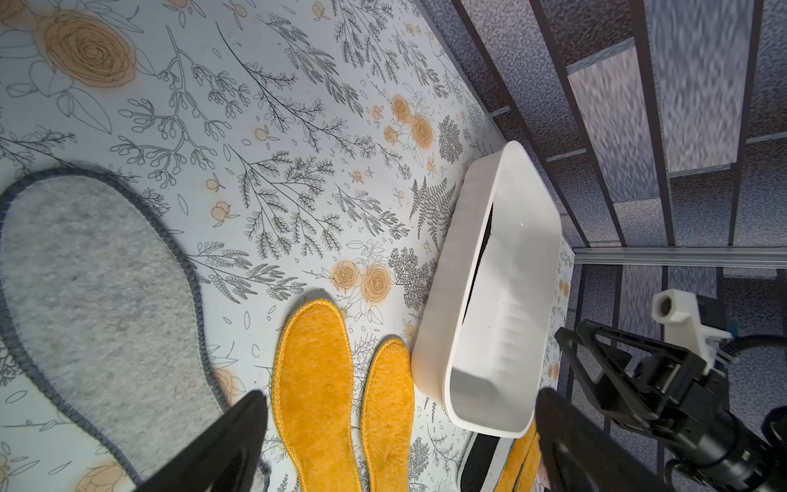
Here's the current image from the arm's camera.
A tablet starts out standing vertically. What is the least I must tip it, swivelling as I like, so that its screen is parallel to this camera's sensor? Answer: 48°.
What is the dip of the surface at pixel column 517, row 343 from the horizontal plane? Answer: 77°.
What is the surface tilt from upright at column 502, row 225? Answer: 81°.
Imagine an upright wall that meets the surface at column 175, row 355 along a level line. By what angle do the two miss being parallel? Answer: 89°.
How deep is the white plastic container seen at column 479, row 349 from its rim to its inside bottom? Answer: 7.0 cm.
